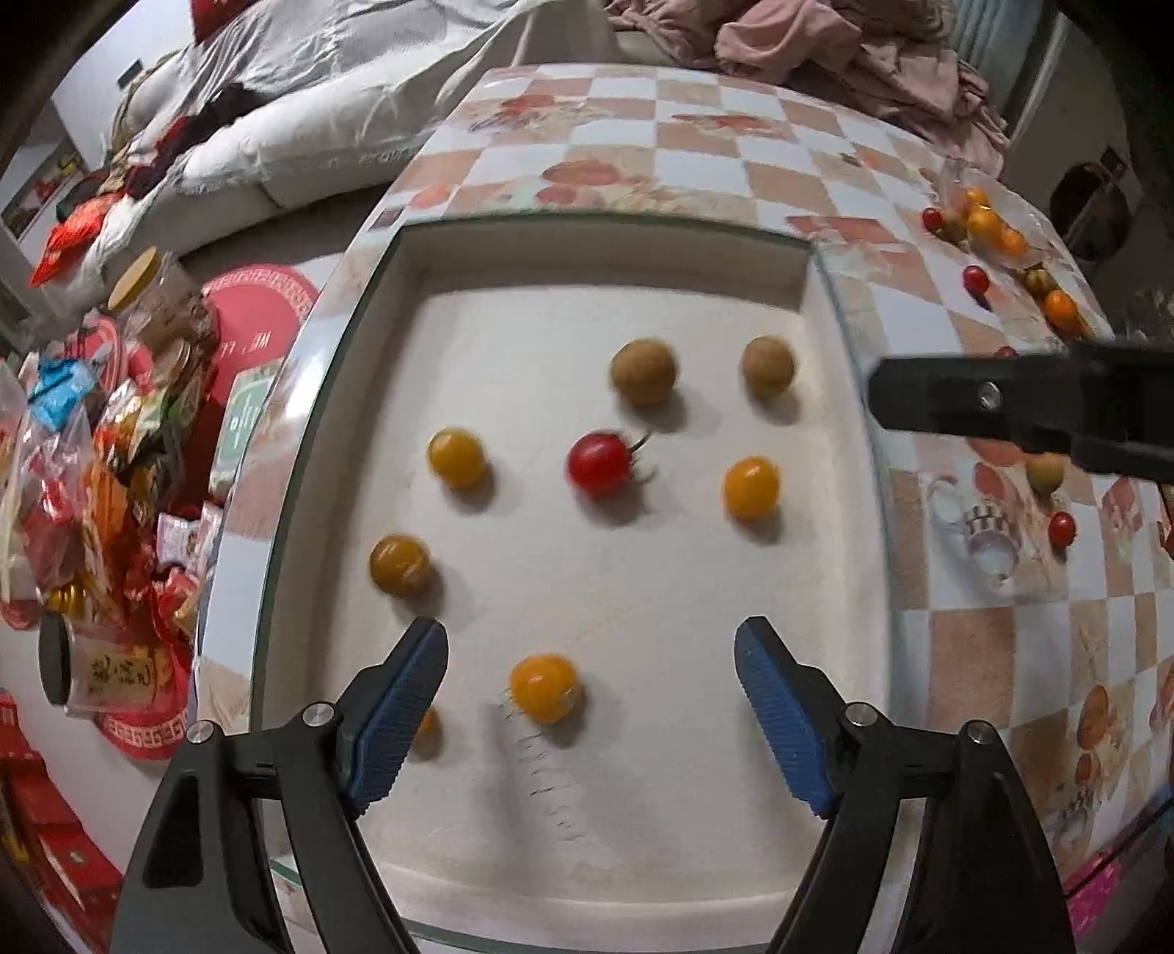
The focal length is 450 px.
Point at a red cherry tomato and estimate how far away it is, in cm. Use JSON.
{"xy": [600, 463], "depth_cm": 15.0}
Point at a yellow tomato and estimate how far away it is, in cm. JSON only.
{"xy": [545, 687], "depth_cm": 12.5}
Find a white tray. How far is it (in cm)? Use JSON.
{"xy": [837, 353], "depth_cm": 16.4}
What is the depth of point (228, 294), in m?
0.506
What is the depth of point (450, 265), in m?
0.207
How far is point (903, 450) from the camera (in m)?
0.176
